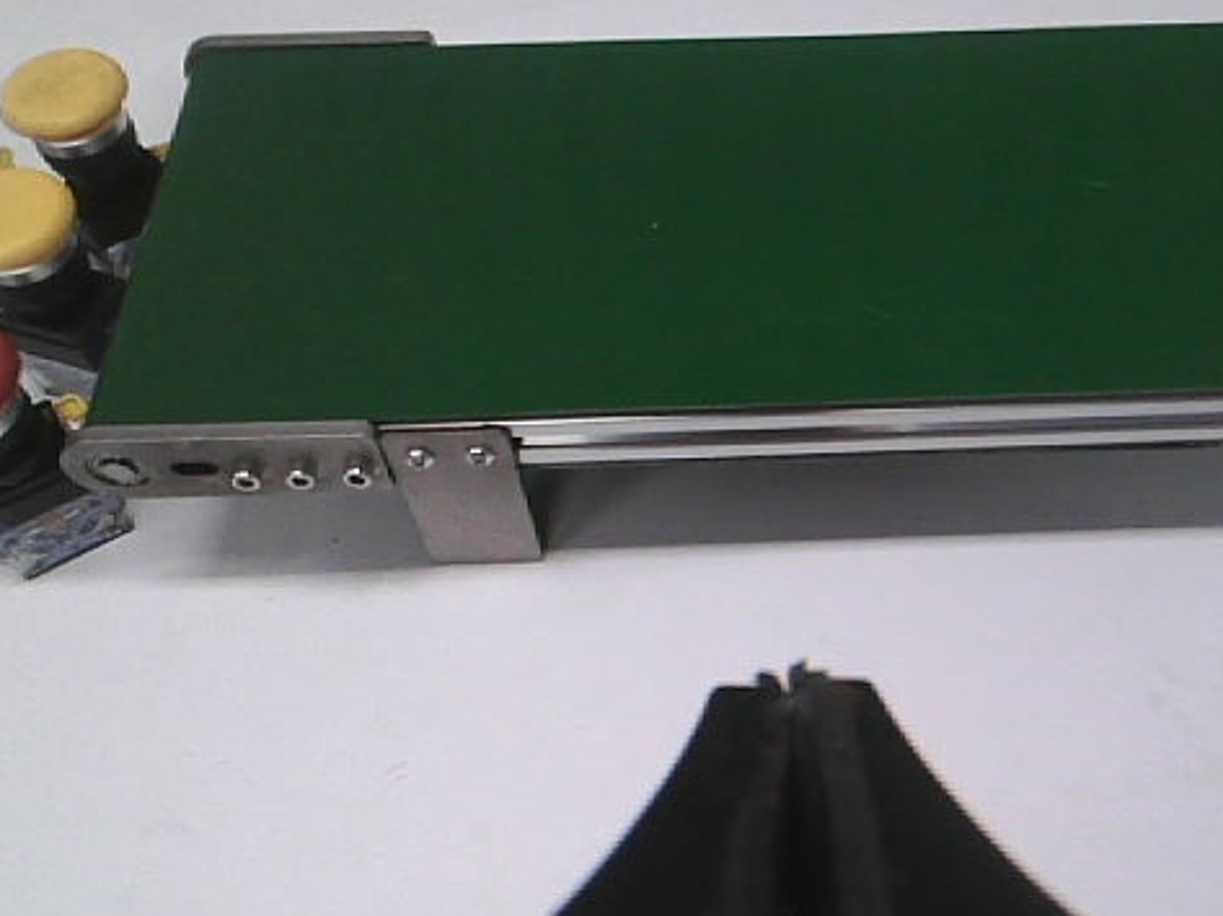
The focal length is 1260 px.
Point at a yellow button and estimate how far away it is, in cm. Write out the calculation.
Location: (65, 94)
Edges: (1, 95), (125, 95)
Size in the image = 125 - 1 = 124 px
Actual size ~ 3.7 cm
Distance from the camera = focal length * actual size / size in the image = 1260 * 3.7 / 124 = 37.6 cm
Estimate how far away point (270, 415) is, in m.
0.331
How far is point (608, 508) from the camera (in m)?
0.398
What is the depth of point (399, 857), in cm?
34.0
